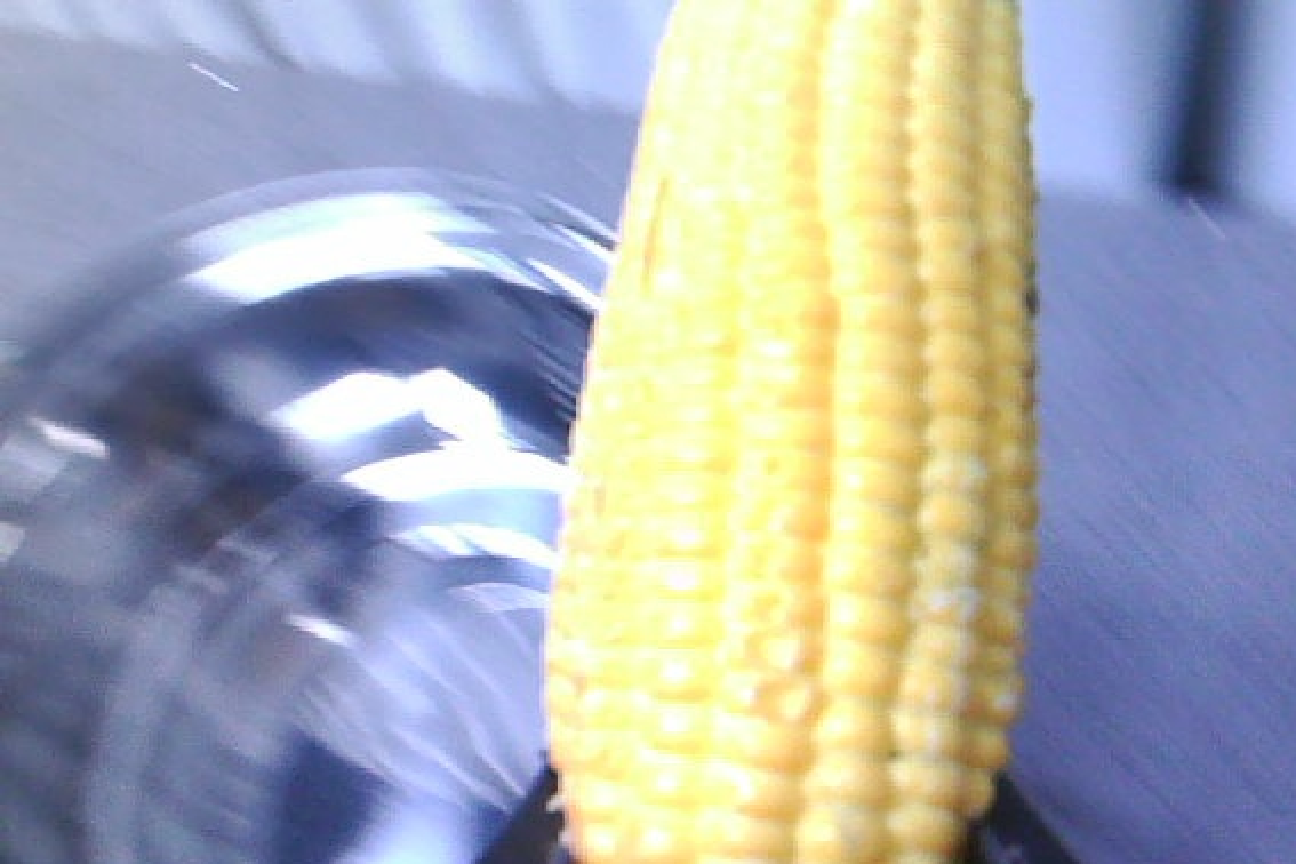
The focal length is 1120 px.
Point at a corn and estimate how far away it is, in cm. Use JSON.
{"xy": [789, 595], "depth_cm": 8.4}
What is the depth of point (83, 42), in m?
0.700
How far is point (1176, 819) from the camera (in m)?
0.318
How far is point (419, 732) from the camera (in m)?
0.352
